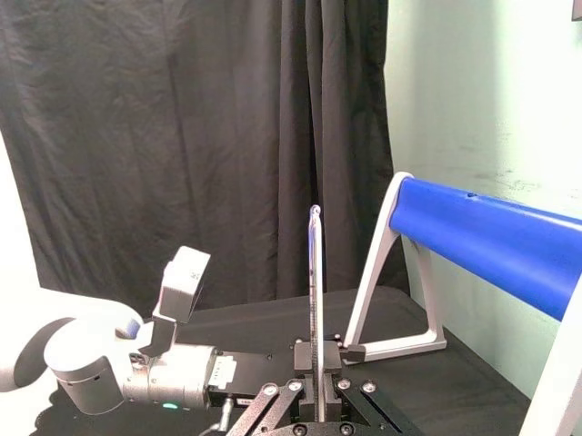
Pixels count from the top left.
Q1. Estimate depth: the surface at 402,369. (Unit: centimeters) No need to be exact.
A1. approx. 51cm

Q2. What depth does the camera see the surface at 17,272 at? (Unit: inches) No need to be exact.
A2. approx. 55in

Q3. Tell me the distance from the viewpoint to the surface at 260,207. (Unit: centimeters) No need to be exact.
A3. approx. 114cm

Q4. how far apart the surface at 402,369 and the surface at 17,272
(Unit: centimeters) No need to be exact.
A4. approx. 152cm

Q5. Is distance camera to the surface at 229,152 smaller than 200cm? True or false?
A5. true

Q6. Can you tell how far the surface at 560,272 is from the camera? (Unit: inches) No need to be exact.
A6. approx. 10in

